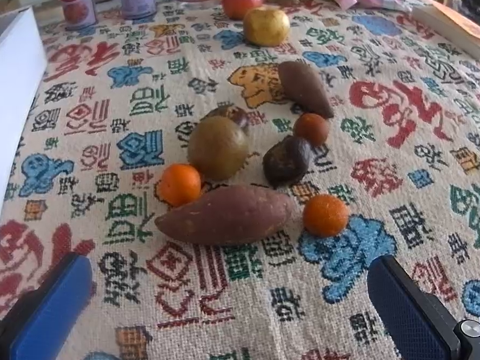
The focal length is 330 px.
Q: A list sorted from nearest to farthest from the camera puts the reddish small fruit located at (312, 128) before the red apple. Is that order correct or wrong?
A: correct
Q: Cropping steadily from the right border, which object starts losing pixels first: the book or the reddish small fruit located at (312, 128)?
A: the book
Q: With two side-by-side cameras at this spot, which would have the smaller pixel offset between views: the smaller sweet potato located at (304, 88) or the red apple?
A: the red apple
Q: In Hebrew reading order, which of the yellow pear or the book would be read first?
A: the book
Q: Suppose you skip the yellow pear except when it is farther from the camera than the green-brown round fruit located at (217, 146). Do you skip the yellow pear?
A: no
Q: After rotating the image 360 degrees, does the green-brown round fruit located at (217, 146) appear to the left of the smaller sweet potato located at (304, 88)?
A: yes
